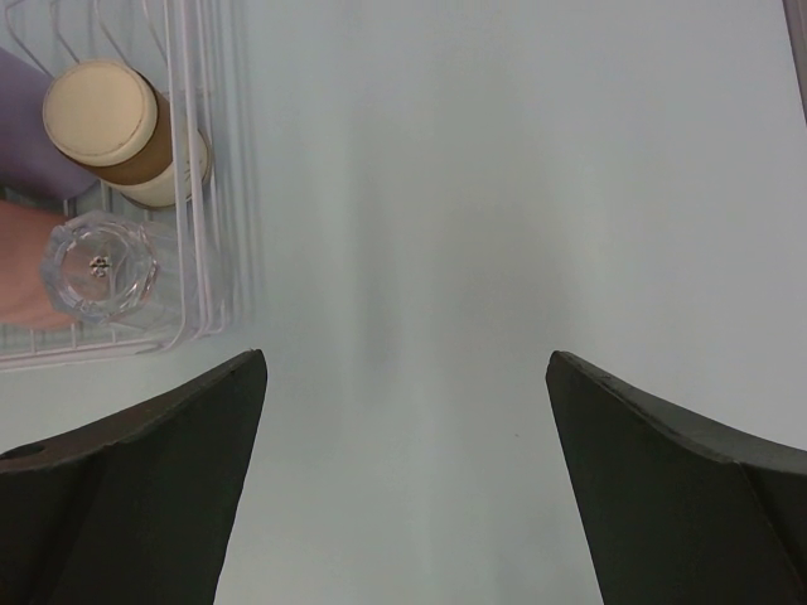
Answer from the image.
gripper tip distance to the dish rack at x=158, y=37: 408 mm
